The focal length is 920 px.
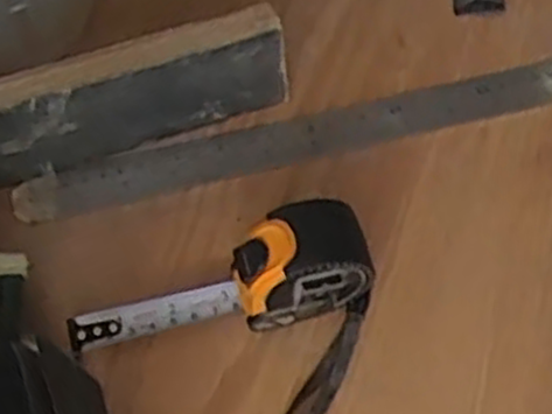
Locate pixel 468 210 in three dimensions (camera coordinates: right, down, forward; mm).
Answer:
(97, 2, 461)

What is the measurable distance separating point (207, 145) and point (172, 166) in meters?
0.022

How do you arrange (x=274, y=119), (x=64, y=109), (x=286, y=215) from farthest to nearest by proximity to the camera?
1. (x=274, y=119)
2. (x=64, y=109)
3. (x=286, y=215)

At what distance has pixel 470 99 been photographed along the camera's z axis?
50.1cm

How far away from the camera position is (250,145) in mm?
492

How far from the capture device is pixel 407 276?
0.442 meters

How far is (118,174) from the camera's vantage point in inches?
19.18

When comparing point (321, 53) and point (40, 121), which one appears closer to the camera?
point (40, 121)

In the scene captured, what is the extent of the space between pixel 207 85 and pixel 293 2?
10.0 centimetres

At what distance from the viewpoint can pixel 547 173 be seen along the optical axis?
472 mm

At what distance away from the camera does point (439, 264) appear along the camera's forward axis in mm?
445

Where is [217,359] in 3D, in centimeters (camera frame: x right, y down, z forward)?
(-2.7, 7.1, 42.4)

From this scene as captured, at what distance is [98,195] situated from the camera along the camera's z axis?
48.0 centimetres

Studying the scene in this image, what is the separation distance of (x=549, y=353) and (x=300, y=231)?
0.131 m

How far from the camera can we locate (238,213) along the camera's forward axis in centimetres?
46.7

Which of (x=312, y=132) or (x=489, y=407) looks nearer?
(x=489, y=407)

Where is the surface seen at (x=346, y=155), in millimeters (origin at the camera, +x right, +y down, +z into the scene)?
(37, -27, 480)

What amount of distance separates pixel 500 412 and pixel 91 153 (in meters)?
0.244

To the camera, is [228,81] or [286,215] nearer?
[286,215]

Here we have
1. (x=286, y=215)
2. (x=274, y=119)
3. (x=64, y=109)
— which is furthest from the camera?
(x=274, y=119)

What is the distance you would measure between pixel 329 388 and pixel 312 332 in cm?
3.0

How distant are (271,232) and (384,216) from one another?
82 mm

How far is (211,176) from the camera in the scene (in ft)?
1.591
